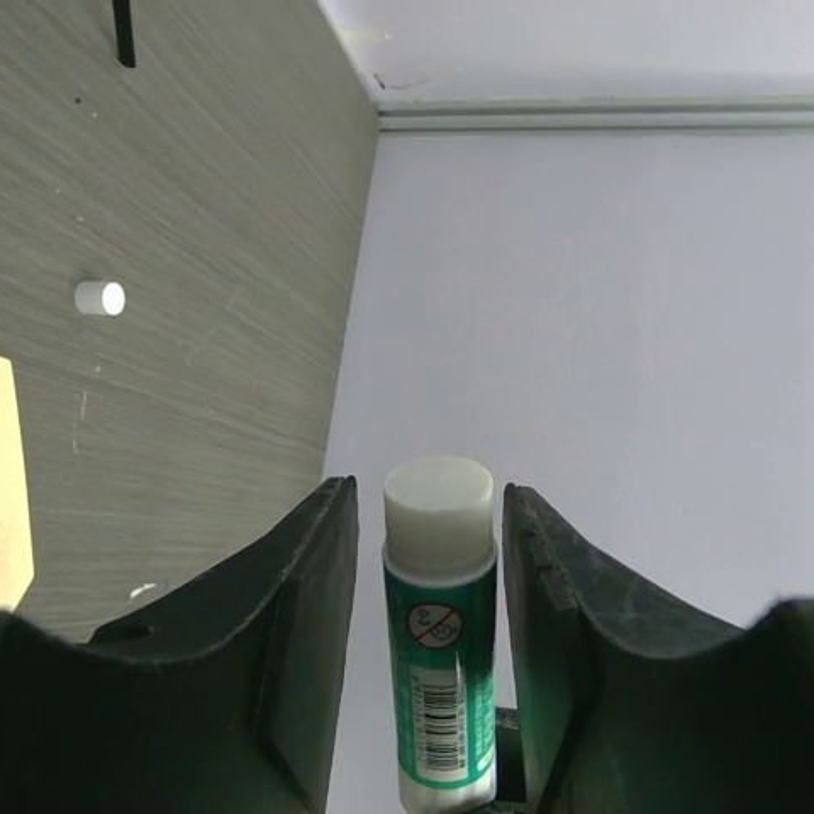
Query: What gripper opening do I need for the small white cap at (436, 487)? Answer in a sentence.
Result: The true width of the small white cap at (436, 487) is 1.7 cm.
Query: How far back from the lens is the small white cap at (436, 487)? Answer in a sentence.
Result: From the look of it, the small white cap at (436, 487) is 12.0 cm from the camera.
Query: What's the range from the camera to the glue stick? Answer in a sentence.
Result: The depth of the glue stick is 12.1 cm.
